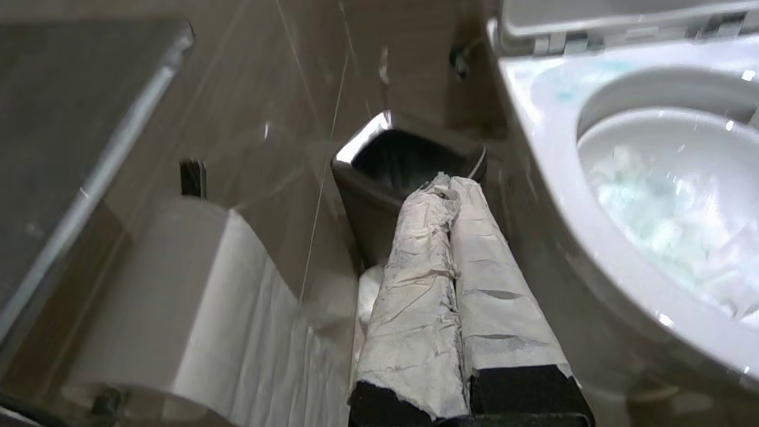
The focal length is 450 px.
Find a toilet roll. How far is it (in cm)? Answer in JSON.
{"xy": [202, 341], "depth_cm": 20.9}
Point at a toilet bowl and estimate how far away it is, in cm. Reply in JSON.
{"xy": [667, 86], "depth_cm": 59.6}
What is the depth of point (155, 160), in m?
0.322
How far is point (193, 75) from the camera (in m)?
0.375
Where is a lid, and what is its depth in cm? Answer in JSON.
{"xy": [587, 0], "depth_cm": 56.3}
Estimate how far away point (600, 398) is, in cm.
74.4
